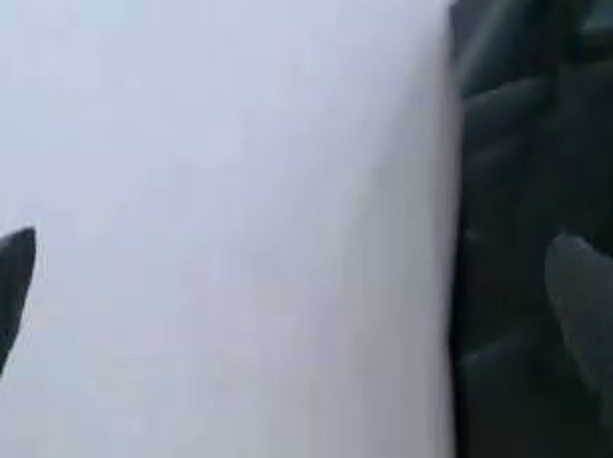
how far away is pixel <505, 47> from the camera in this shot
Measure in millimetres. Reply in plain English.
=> Pixel <505, 47> has a depth from the camera of 402 millimetres.
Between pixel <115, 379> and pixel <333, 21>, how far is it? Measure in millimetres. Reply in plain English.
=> distance from pixel <333, 21> to pixel <115, 379> is roughly 248 millimetres
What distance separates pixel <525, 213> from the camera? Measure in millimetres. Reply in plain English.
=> The distance between the lens and pixel <525, 213> is 421 millimetres.
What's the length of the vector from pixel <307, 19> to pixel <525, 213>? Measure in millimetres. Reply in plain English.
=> Pixel <525, 213> lies at a distance from pixel <307, 19> of about 168 millimetres.
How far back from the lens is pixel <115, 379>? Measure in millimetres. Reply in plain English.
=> Pixel <115, 379> lies at roughly 469 millimetres from the camera.
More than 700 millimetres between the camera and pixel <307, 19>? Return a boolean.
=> false
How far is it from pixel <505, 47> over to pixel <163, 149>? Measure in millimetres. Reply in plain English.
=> Going straight from pixel <505, 47> to pixel <163, 149> covers 223 millimetres.
